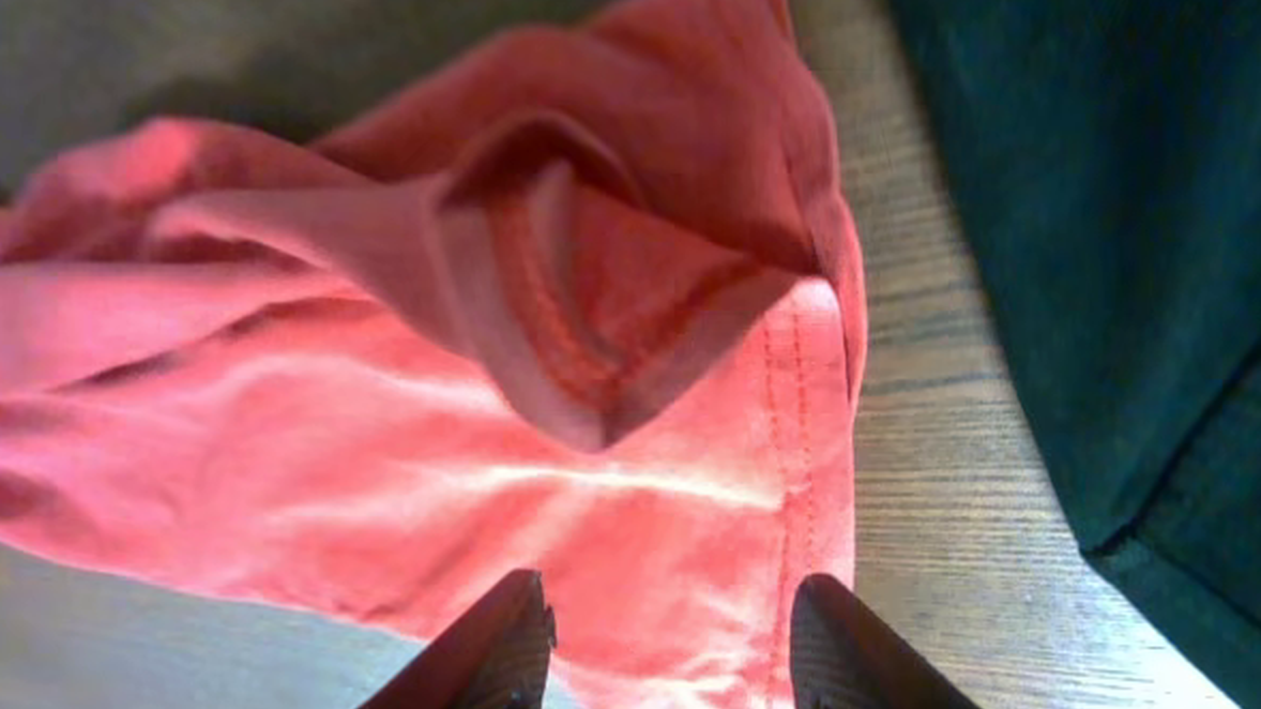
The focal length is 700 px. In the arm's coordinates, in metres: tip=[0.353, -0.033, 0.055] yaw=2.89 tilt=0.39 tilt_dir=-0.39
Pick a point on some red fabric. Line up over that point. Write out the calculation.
Red fabric: pixel (409, 356)
Spot straight below the gripper: (773, 425)
Gap right in the image ≈ -0.091 m
Gap up in the image ≈ 0.004 m
Image right, in the arm's axes = (cos(yaw), sin(yaw)) = (cos(2.89), sin(2.89)) = (-0.969, 0.249)
Image up, in the arm's axes = (-sin(yaw), cos(yaw)) = (-0.249, -0.969)
Move = gap right × image right + gap up × image up = -0.091 × (-0.969, 0.249) + 0.004 × (-0.249, -0.969) = (0.087, -0.027) m
Goal = tip + move = (0.353, -0.033) + (0.087, -0.027) = (0.440, -0.060) m
Distance to move = √(0.087² + (-0.027)²) = 0.091 m
Lined up before the move (within 0.02 m)? 0.091 ≥ 0.02, so no
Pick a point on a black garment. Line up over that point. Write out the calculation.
Black garment: pixel (1142, 88)
Spot straight below the gripper: (773, 425)
Gap right in the image ≈ 0.051 m
Gap up in the image ≈ 0.066 m
Image right, in the arm's axes = (cos(yaw), sin(yaw)) = (cos(2.89), sin(2.89)) = (-0.969, 0.249)
Image up, in the arm's axes = (-sin(yaw), cos(yaw)) = (-0.249, -0.969)
Move = gap right × image right + gap up × image up = 0.051 × (-0.969, 0.249) + 0.066 × (-0.249, -0.969) = (-0.066, -0.051) m
Goal = tip + move = (0.353, -0.033) + (-0.066, -0.051) = (0.287, -0.084) m
Distance to move = √((-0.066)² + (-0.051)²) = 0.083 m
Lined up before the move (within 0.02 m)? 0.083 ≥ 0.02, so no
